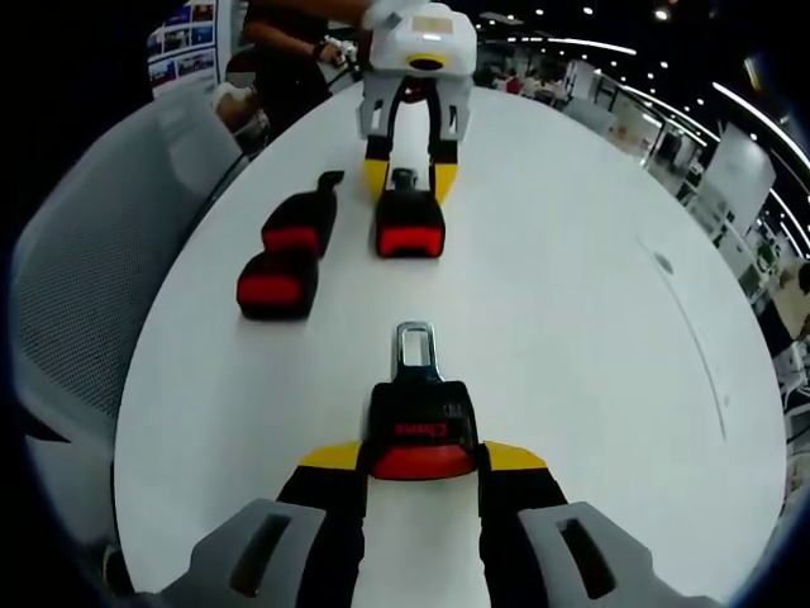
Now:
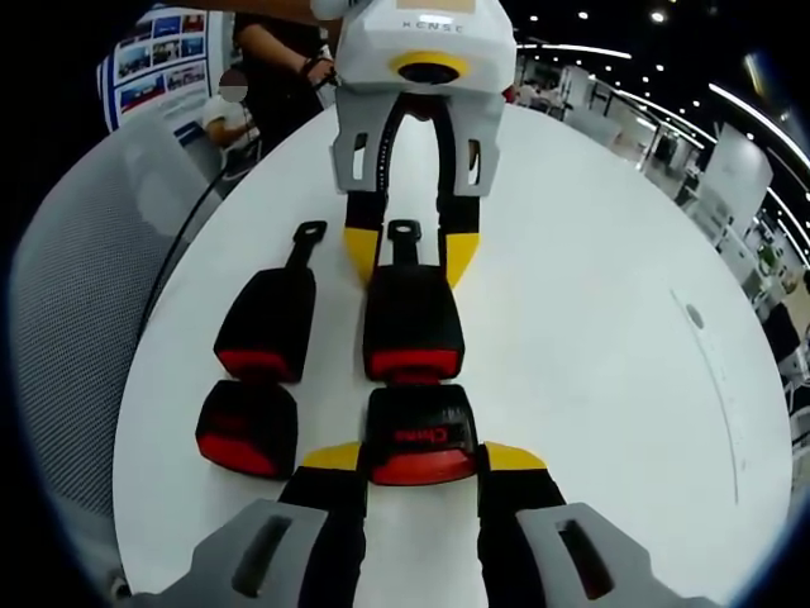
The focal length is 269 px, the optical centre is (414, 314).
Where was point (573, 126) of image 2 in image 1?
[572, 116]
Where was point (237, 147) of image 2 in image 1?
[246, 130]
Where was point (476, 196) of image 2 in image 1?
[455, 140]
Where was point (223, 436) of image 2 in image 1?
[261, 278]
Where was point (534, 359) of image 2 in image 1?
[504, 257]
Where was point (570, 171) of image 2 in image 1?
[556, 148]
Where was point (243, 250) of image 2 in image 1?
[275, 190]
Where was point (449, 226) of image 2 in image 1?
[437, 160]
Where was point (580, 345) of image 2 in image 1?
[544, 255]
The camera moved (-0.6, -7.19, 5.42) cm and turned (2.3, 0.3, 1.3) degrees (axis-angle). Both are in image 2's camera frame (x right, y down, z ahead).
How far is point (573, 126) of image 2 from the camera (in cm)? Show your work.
In image 1: (572, 116)
Lens distortion: too large to triangulate
Estimated depth ≈ 109.6 cm
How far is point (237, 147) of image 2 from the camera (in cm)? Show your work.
In image 1: (246, 130)
Lens distortion: too large to triangulate
Estimated depth ≈ 122.5 cm
